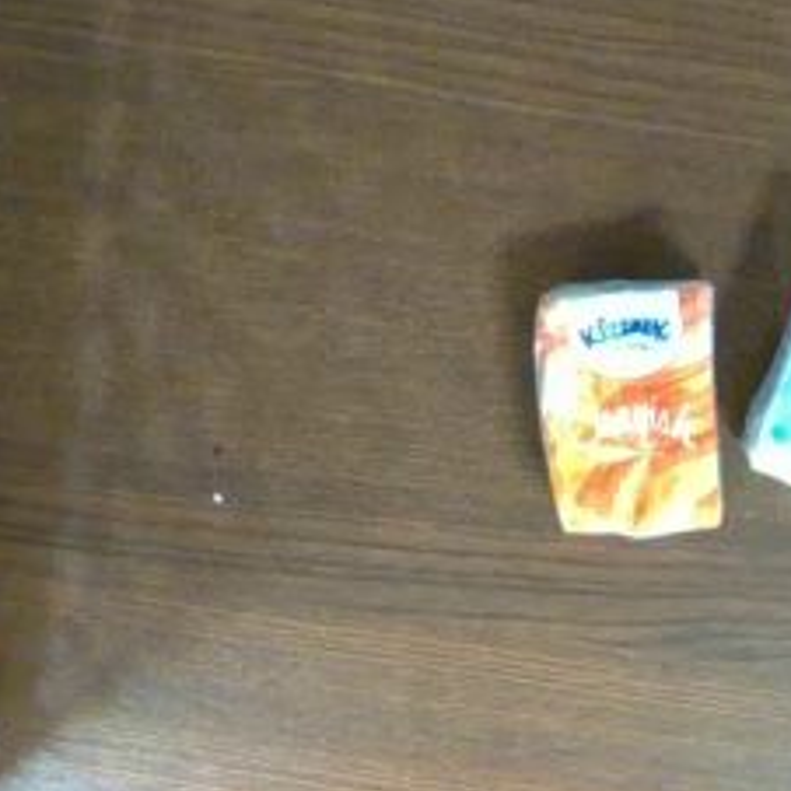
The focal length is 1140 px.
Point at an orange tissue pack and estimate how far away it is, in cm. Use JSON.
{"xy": [624, 404], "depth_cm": 34.7}
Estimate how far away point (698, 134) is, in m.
0.367
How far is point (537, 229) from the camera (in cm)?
37.1
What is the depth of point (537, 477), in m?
0.375
